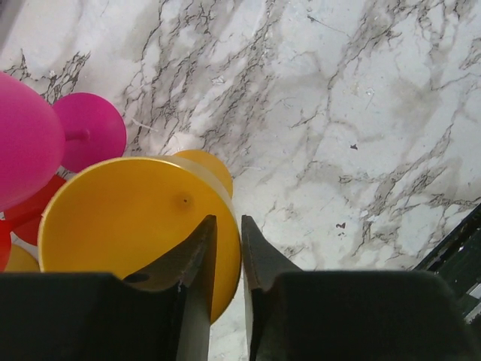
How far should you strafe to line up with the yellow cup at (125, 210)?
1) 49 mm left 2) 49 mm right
1)

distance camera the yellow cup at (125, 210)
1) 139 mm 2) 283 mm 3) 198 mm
1)

